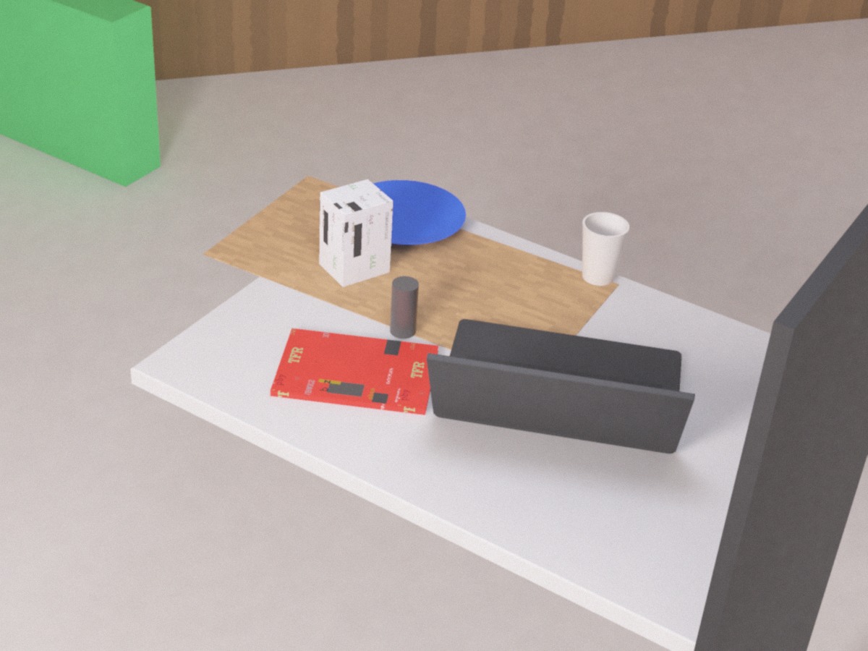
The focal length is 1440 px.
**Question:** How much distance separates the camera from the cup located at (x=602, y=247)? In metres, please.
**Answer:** 2.06 metres.

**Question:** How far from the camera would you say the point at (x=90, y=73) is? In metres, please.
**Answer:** 3.73 metres.

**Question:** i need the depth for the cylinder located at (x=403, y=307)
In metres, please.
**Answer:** 1.94 metres.

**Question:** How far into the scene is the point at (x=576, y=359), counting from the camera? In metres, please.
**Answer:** 1.94 metres.

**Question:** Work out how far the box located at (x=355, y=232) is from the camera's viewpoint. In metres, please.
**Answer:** 2.02 metres.

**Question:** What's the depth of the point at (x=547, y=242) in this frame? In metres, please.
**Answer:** 3.77 metres.

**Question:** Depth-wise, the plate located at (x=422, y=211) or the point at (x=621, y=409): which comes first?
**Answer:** The point at (x=621, y=409).

